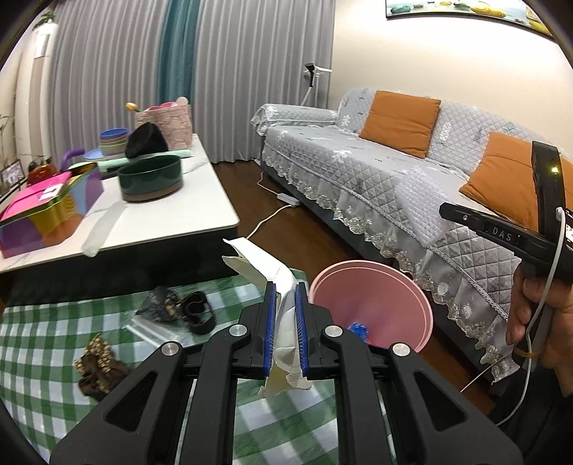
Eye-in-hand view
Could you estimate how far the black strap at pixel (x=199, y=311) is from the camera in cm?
27.0
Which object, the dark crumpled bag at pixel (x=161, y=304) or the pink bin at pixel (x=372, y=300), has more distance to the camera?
pink bin
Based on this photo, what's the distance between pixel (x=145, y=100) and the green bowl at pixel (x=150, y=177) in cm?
180.5
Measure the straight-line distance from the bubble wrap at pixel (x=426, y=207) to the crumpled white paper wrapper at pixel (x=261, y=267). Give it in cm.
21.0
